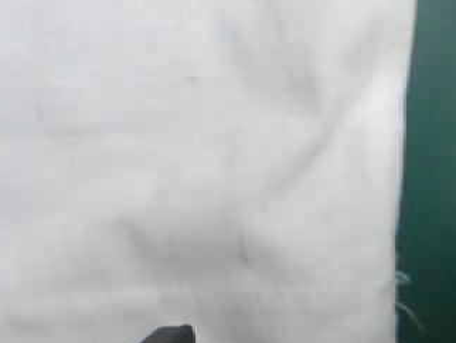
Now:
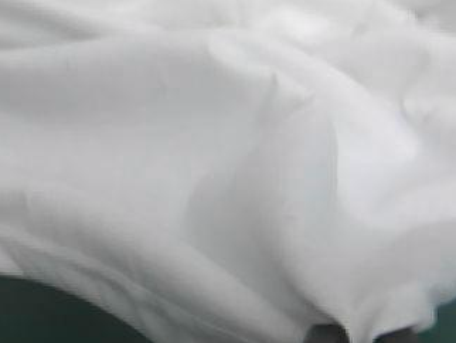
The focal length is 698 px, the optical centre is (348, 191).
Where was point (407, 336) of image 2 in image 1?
on the gripper
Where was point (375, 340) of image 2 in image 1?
on the gripper
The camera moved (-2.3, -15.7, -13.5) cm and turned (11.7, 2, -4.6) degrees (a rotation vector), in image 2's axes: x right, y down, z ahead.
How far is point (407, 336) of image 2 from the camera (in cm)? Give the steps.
Same point in image 1: it moves with the camera, so can't triangulate
Depth ≈ 11.3 cm
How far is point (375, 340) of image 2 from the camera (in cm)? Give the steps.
Same point in image 1: it moves with the camera, so can't triangulate
Depth ≈ 11.1 cm
